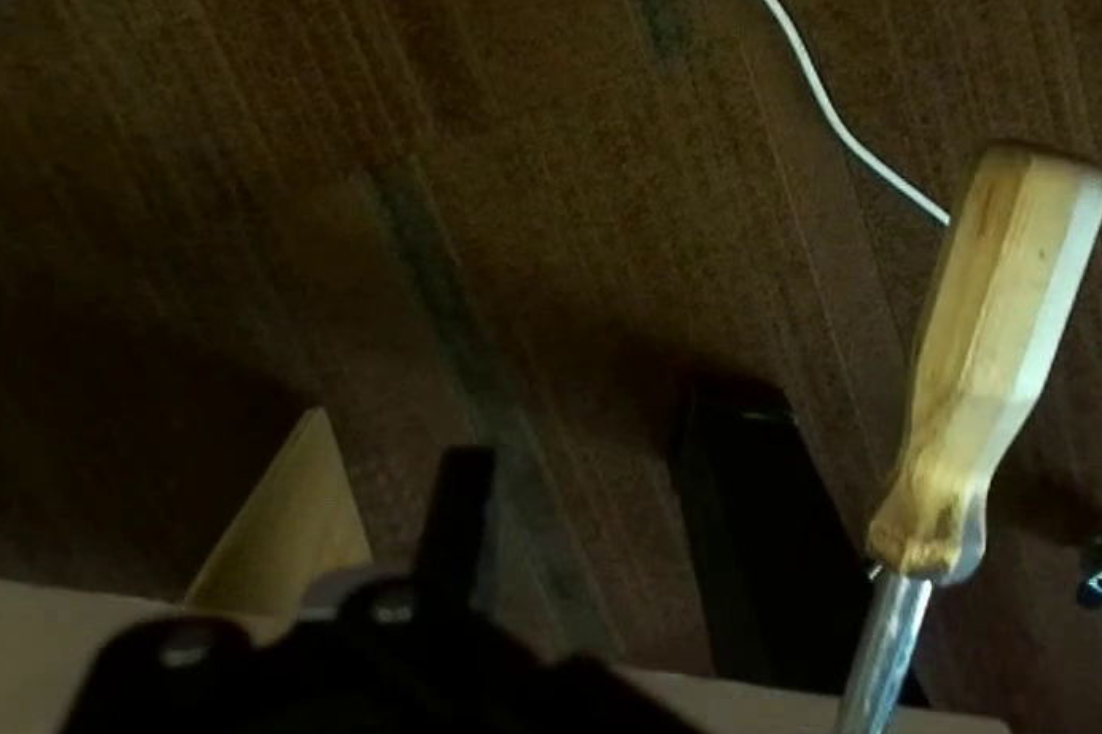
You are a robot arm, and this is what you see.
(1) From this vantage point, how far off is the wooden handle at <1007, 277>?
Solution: 30.0 cm from the camera.
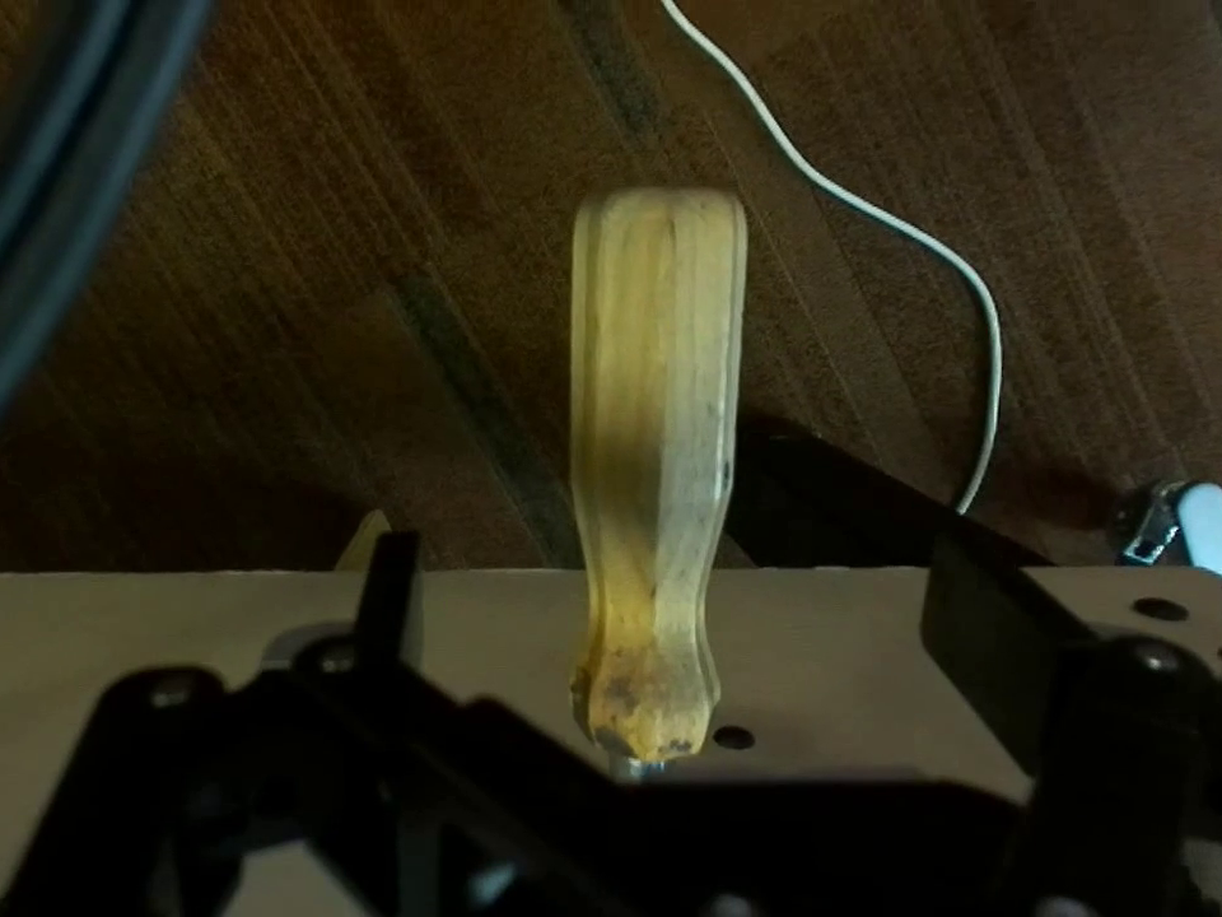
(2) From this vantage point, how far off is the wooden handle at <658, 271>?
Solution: 18.4 cm from the camera.
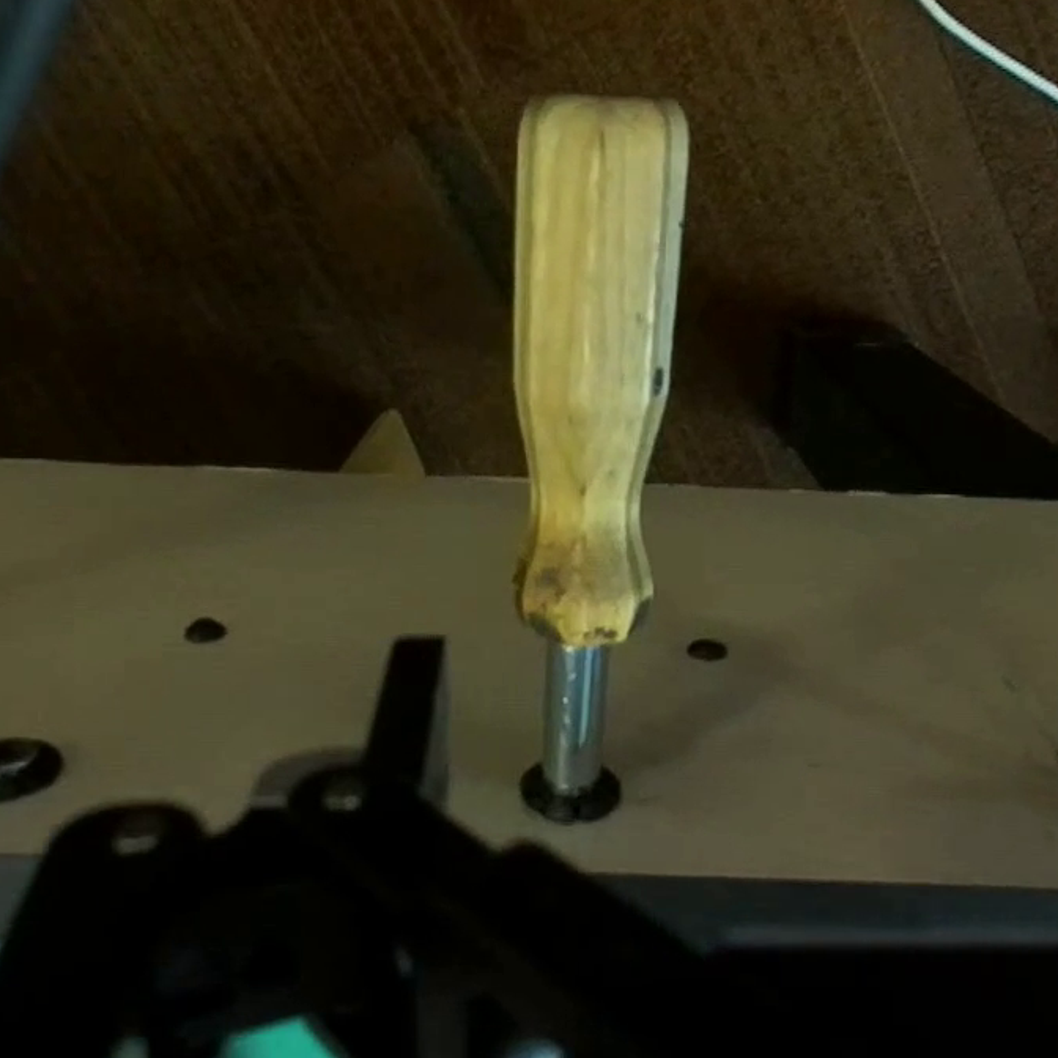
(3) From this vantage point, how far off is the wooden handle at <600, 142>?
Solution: 23.4 cm from the camera.
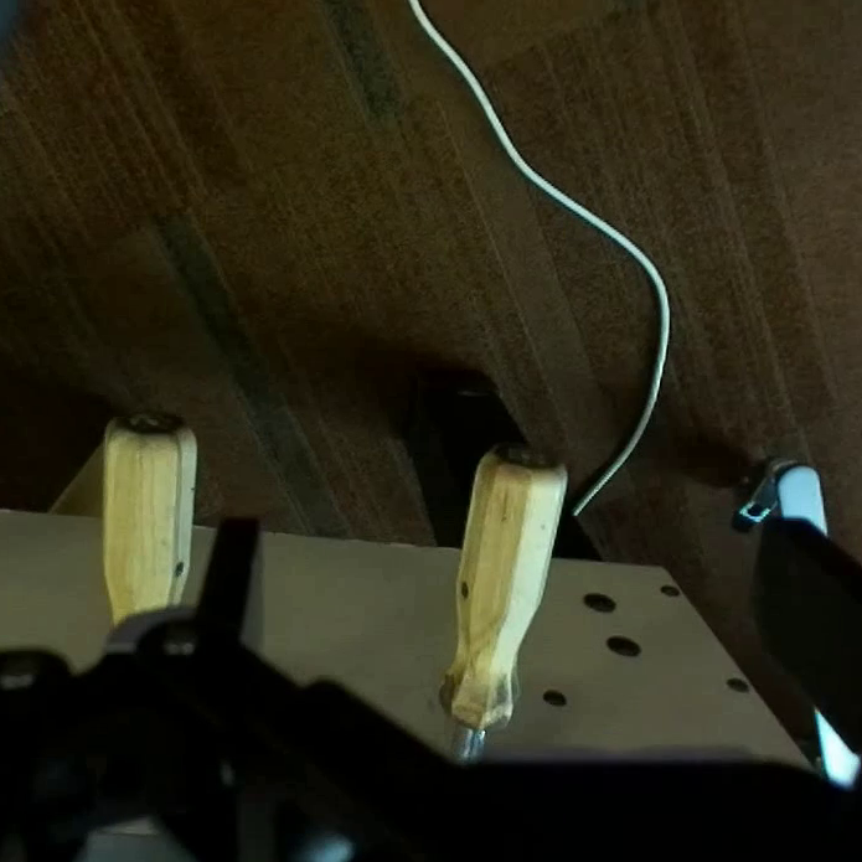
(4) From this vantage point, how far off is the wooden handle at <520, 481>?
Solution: 35.0 cm from the camera.
